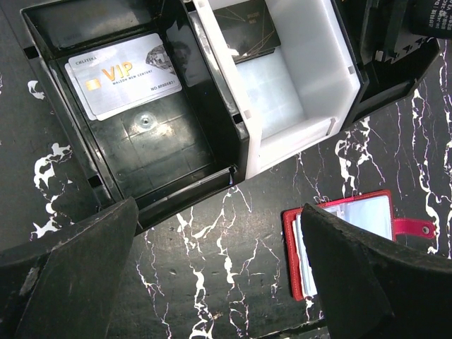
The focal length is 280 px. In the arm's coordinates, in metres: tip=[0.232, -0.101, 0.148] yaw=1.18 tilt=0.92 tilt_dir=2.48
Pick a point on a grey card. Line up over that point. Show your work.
Grey card: pixel (124, 74)
Spot straight below the gripper: (183, 194)
Offset right in the image ≈ -0.049 m
Offset up in the image ≈ 0.109 m
Image right, in the arm's axes = (cos(yaw), sin(yaw)) = (cos(1.18), sin(1.18)) = (0.381, 0.925)
Image up, in the arm's axes = (-sin(yaw), cos(yaw)) = (-0.925, 0.381)
Move = offset right * image right + offset up * image up = -0.049 * (0.381, 0.925) + 0.109 * (-0.925, 0.381) = (-0.119, -0.004) m
New position = tip + move = (0.232, -0.101) + (-0.119, -0.004) = (0.113, -0.105) m
Distance to move = sqrt((-0.119)^2 + (-0.004)^2) = 0.119 m
Lined up to begin with (within 0.02 m)? 0.119 >= 0.02, so no
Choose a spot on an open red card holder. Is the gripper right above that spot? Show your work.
Open red card holder: pixel (290, 243)
Spot straight below the gripper: (183, 194)
Offset right in the image ≈ 0.129 m
Offset up in the image ≈ -0.061 m
Image right, in the arm's axes = (cos(yaw), sin(yaw)) = (cos(1.18), sin(1.18)) = (0.381, 0.925)
Image up, in the arm's axes = (-sin(yaw), cos(yaw)) = (-0.925, 0.381)
Move = offset right * image right + offset up * image up = 0.129 * (0.381, 0.925) + (-0.061) * (-0.925, 0.381) = (0.106, 0.096) m
New position = tip + move = (0.232, -0.101) + (0.106, 0.096) = (0.338, -0.005) m
Distance to move = sqrt(0.106^2 + 0.096^2) = 0.143 m
Lined up (within 0.02 m)? 0.143 >= 0.02, so no
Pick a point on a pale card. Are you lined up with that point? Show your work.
Pale card: pixel (356, 216)
Spot straight below the gripper: (183, 194)
Offset right in the image ≈ 0.218 m
Offset up in the image ≈ -0.033 m
Image right, in the arm's axes = (cos(yaw), sin(yaw)) = (cos(1.18), sin(1.18)) = (0.381, 0.925)
Image up, in the arm's axes = (-sin(yaw), cos(yaw)) = (-0.925, 0.381)
Move = offset right * image right + offset up * image up = 0.218 * (0.381, 0.925) + (-0.033) * (-0.925, 0.381) = (0.114, 0.189) m
New position = tip + move = (0.232, -0.101) + (0.114, 0.189) = (0.346, 0.088) m
Distance to move = sqrt(0.114^2 + 0.189^2) = 0.221 m
Lined up (within 0.02 m)? 0.221 >= 0.02, so no
